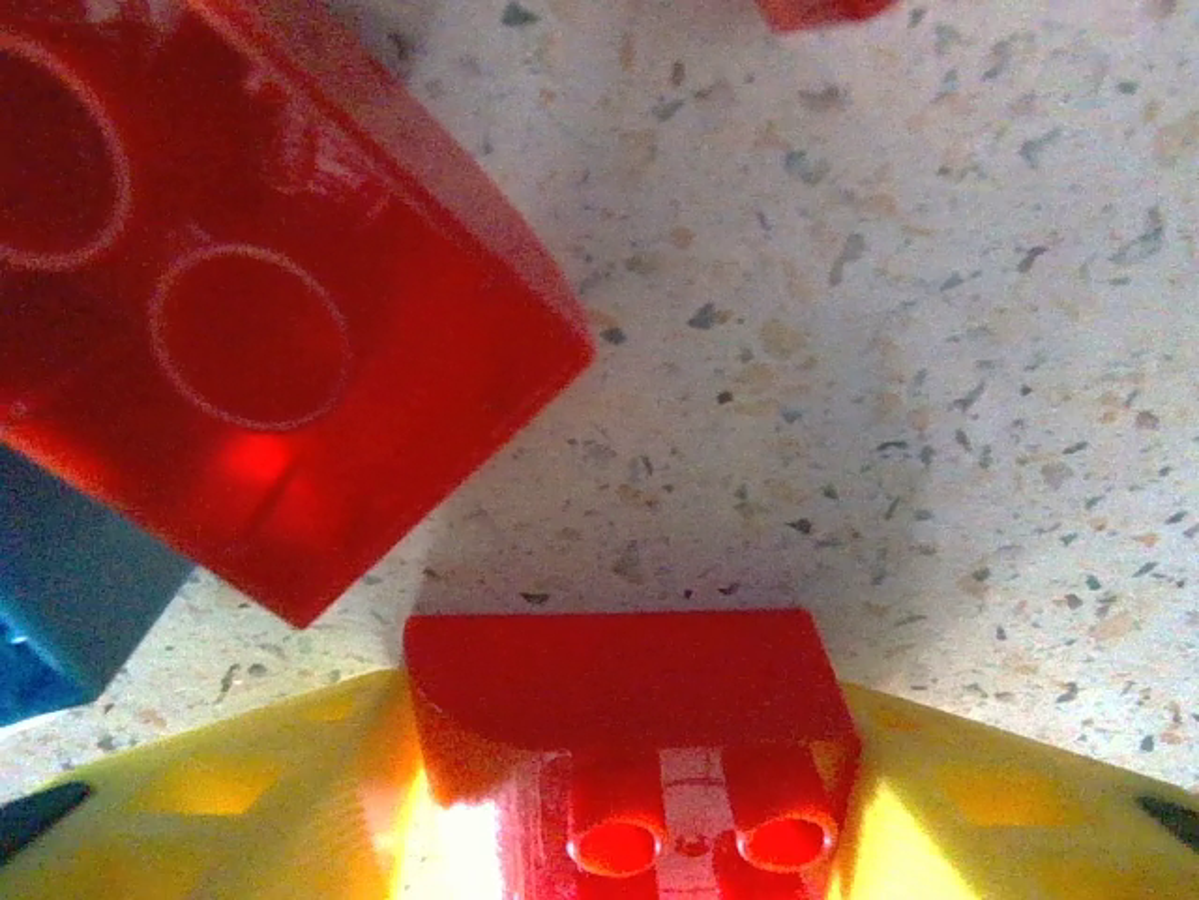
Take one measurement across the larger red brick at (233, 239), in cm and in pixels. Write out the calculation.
Real span ~ 3.7 cm
Opposite edges: (17, 447), (395, 85)
Span in pixels = sqrt((395 - 17)**2 + (447 - 85)**2) = 523 px
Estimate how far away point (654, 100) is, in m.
0.060
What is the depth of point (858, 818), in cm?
7.1
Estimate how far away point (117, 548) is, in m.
0.066
